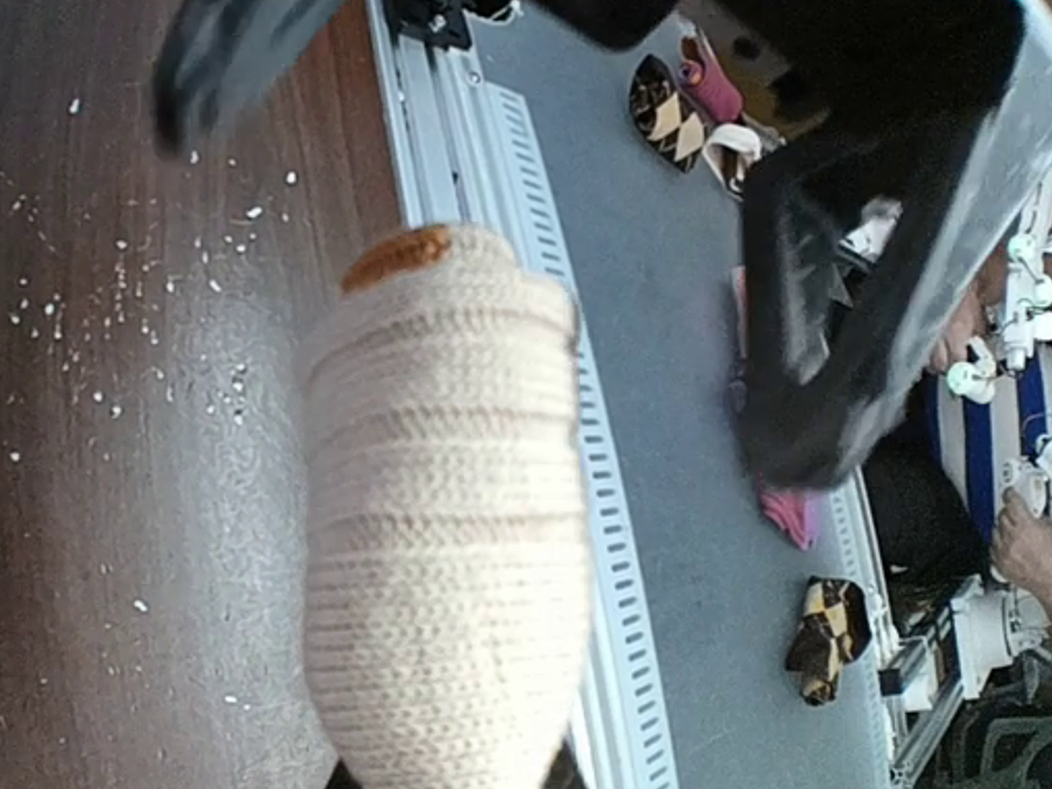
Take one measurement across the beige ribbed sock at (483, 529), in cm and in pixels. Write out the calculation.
Actual size ≈ 3.0 cm
Opposite edges: (308, 531), (586, 529)
Size in pixels = √((586 - 308)² + (531 - 529)²) = 278 px
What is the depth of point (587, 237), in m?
0.483
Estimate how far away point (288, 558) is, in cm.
27.8
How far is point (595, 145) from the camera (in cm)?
54.1
